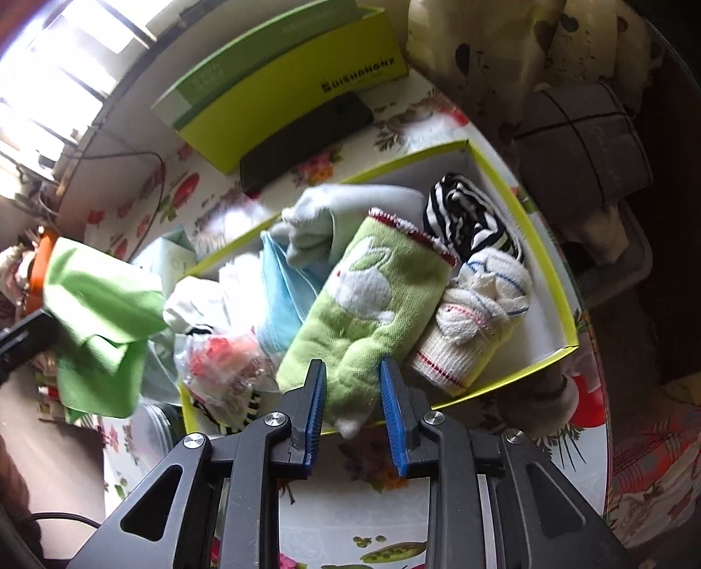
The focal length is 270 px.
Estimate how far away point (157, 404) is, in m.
0.188
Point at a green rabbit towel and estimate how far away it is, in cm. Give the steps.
Position in the image: (378, 299)
Edge pixels: (319, 293), (409, 350)
Size in the image = √((409 − 319)² + (350 − 293)²) = 107 px
Real size ≈ 5.5 cm
Depth = focal length × real size ÷ size in the image = 270 × 5.5 ÷ 107 = 13.9 cm
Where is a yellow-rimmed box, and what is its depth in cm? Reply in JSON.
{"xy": [546, 335], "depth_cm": 13.3}
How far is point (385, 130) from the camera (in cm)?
22.6
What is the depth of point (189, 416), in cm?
18.6
